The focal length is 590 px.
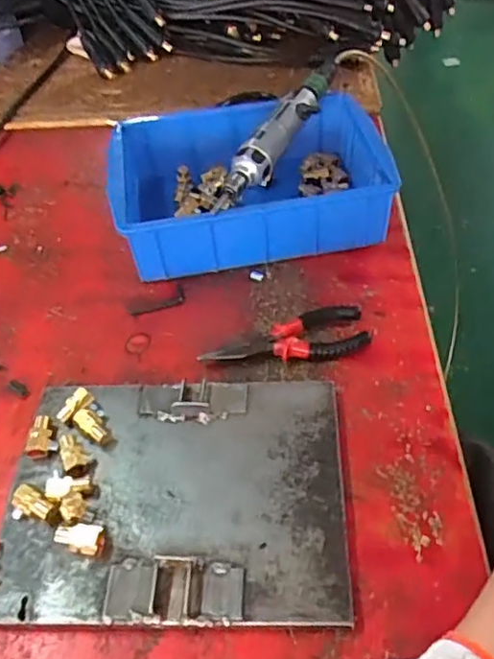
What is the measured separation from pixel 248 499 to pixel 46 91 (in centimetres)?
71.8

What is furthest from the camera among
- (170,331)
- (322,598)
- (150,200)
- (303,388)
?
(150,200)

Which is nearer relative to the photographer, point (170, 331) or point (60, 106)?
point (170, 331)

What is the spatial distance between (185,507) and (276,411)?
108 millimetres

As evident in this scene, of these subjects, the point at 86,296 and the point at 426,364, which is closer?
the point at 426,364

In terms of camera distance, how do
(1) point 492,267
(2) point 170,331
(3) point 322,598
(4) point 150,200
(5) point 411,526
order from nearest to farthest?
(3) point 322,598 < (5) point 411,526 < (2) point 170,331 < (4) point 150,200 < (1) point 492,267

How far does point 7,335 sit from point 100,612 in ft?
0.97

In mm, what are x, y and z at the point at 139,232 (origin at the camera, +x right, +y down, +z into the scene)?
(-102, -93, 563)

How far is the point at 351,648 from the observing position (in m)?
0.40

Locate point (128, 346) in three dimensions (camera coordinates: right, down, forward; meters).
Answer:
(-0.115, 0.016, 0.578)

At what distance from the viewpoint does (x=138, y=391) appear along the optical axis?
20.49 inches

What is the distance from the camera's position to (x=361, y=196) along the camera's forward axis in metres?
0.58

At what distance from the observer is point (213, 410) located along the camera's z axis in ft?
1.66

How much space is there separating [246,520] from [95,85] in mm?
711

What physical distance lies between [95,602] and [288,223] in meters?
0.37

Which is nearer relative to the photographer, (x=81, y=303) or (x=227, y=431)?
(x=227, y=431)

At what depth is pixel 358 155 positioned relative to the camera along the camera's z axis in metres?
0.66

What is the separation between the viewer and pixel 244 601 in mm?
410

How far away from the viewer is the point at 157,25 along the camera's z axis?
92.3 centimetres

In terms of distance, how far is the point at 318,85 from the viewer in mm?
669

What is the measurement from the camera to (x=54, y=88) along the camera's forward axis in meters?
0.89

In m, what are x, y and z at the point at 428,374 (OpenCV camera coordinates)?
(0.164, 0.040, 0.529)

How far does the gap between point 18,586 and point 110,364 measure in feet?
0.67
